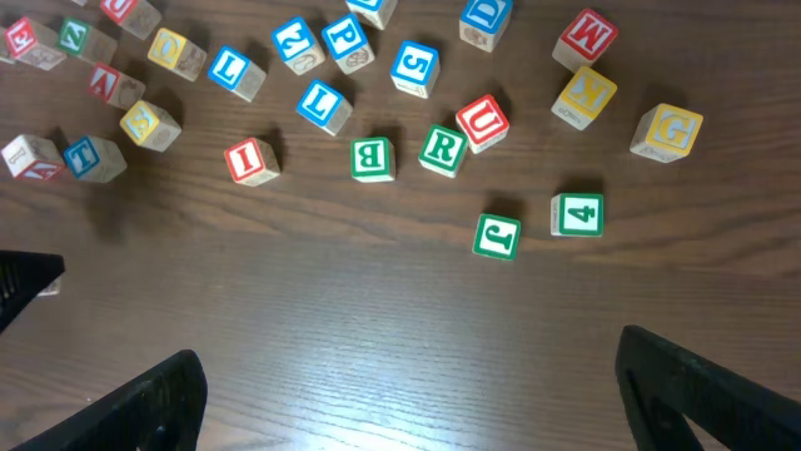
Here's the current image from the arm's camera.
Prompt: Could you work out how far sideways the hand needs to shift to line up with the yellow block at (588, 93)? In centimeters, please. No need to be exact.
Response: right: 14 cm

Prompt: Should you shift left or right to be lined up with the green-framed block at (498, 229)?
Response: right

Prompt: Along the approach axis only, how far from the fingertips to the green-framed block at (498, 229)? In centimeters, please. No need to be exact.
Response: 20 cm

Prompt: Approach-axis distance from fingertips to the yellow block at (588, 93), please. In centimeters, please. No need to be exact.
Response: 23 cm

Prompt: Up or down in the image to point at the yellow block at (588, 93)?
Response: up

